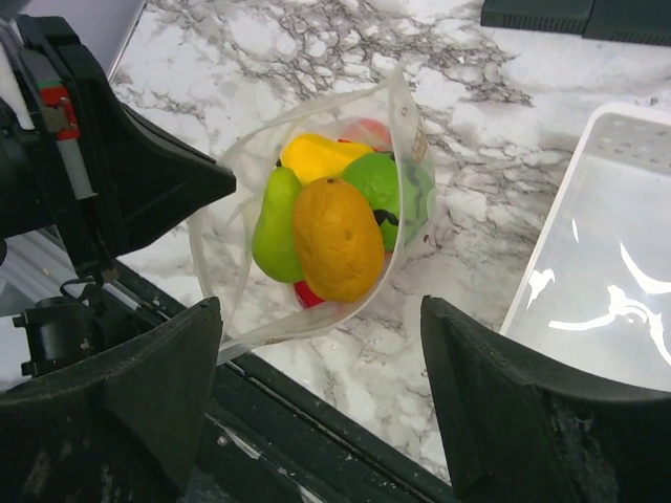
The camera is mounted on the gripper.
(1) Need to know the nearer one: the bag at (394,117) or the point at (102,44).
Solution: The bag at (394,117).
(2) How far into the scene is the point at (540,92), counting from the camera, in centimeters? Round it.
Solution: 41 centimeters.
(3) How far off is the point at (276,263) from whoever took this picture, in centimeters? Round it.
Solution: 31 centimeters.
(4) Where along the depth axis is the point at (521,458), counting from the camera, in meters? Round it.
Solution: 0.07 meters.
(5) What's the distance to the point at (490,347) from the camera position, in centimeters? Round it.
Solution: 9 centimeters.
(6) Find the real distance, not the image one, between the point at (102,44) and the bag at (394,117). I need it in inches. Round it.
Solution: 24 inches.
